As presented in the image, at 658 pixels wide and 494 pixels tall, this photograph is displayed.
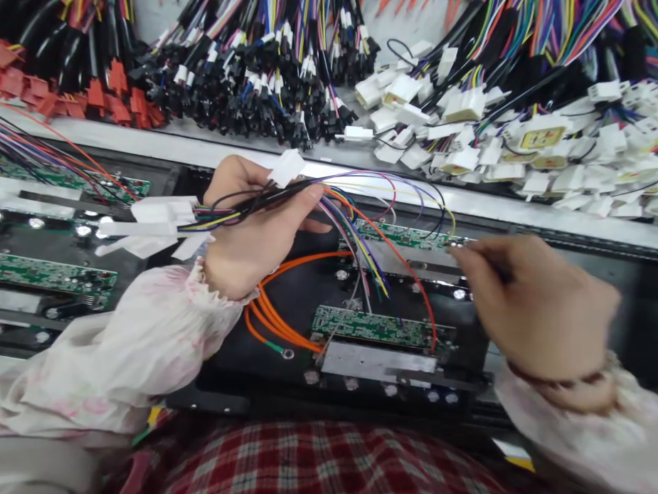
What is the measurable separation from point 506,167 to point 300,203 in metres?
0.230

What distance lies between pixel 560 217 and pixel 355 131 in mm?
279

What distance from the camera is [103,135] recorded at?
22.5 centimetres

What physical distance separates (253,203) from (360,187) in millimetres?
160

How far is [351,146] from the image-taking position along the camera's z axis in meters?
0.290

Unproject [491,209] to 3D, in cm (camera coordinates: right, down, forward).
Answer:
(18.7, -5.9, 27.4)

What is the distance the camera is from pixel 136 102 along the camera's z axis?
219 millimetres

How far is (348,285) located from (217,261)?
0.154m

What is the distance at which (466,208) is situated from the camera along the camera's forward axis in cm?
27.2

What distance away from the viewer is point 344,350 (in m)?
0.221

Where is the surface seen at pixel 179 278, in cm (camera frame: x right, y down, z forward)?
(-10.4, 2.9, 14.7)

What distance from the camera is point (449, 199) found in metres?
0.272

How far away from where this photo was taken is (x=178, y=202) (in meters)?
0.110

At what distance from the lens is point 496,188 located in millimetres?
317

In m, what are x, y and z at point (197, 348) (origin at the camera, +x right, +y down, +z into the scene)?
(-0.083, 0.084, 0.135)

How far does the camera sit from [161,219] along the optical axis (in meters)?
0.105

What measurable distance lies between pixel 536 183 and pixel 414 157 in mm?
127

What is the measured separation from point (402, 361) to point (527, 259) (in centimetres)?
16.7
